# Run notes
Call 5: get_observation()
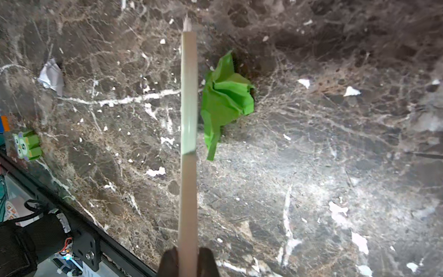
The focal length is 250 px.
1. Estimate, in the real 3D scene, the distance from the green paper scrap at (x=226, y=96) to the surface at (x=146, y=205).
Measured point to point, the green paper scrap at (x=226, y=96) and the surface at (x=146, y=205) are 18.3 cm apart.
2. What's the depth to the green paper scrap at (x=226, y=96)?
The camera sees the green paper scrap at (x=226, y=96) at a depth of 19.9 cm.
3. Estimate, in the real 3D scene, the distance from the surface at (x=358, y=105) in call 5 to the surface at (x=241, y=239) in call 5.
The direct distance between the surface at (x=358, y=105) in call 5 and the surface at (x=241, y=239) in call 5 works out to 14.8 cm.
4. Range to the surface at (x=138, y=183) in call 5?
The distance from the camera to the surface at (x=138, y=183) in call 5 is 30.2 cm.
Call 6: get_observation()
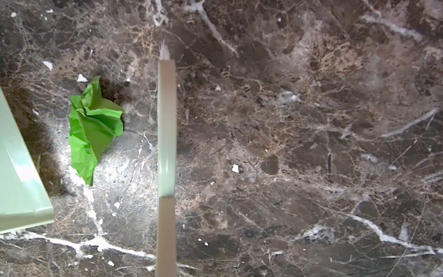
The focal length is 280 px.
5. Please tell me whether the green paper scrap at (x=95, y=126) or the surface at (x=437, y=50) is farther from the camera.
Measured from the camera, the farther of the green paper scrap at (x=95, y=126) and the surface at (x=437, y=50) is the surface at (x=437, y=50).
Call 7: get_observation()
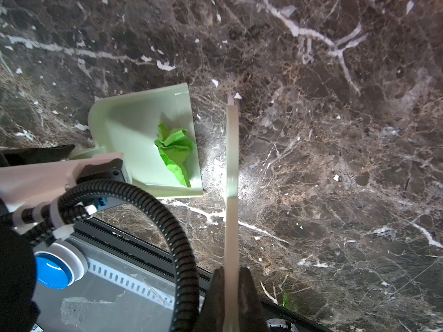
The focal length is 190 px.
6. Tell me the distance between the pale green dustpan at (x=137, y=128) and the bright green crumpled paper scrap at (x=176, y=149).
In the real scene, the pale green dustpan at (x=137, y=128) and the bright green crumpled paper scrap at (x=176, y=149) are separated by 6.0 cm, point to point.
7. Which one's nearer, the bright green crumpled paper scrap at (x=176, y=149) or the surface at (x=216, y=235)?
Out of the bright green crumpled paper scrap at (x=176, y=149) and the surface at (x=216, y=235), closest to the camera is the bright green crumpled paper scrap at (x=176, y=149).
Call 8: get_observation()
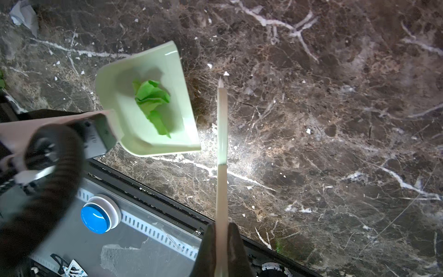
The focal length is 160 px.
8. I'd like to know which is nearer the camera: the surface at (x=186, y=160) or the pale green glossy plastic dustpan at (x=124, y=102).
Comparing how far the surface at (x=186, y=160) and the pale green glossy plastic dustpan at (x=124, y=102) are from the camera, the nearer is the pale green glossy plastic dustpan at (x=124, y=102).
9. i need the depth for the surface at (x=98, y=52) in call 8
The camera sees the surface at (x=98, y=52) in call 8 at a depth of 27.0 cm.
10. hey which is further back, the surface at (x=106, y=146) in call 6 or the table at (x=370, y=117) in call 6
Of the two, the surface at (x=106, y=146) in call 6 and the table at (x=370, y=117) in call 6, the farther is the table at (x=370, y=117) in call 6.
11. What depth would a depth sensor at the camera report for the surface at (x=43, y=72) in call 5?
From the lens, the surface at (x=43, y=72) in call 5 is about 30.5 cm away.
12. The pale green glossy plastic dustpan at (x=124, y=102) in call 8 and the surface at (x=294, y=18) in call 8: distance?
The straight-line distance between the pale green glossy plastic dustpan at (x=124, y=102) in call 8 and the surface at (x=294, y=18) in call 8 is 25.8 cm.
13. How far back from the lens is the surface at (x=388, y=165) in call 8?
The picture puts the surface at (x=388, y=165) in call 8 at a depth of 22.6 cm.
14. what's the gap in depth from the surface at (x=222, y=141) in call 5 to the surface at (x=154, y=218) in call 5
The distance from the camera to the surface at (x=154, y=218) in call 5 exceeds that to the surface at (x=222, y=141) in call 5 by 7.6 cm.
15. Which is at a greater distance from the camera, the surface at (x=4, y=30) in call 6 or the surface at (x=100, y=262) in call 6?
Of the pair the surface at (x=4, y=30) in call 6 and the surface at (x=100, y=262) in call 6, the one farther out is the surface at (x=100, y=262) in call 6.
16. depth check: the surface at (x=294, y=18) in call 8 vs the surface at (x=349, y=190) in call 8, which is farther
Between the surface at (x=294, y=18) in call 8 and the surface at (x=349, y=190) in call 8, the greater distance from the camera belongs to the surface at (x=349, y=190) in call 8.
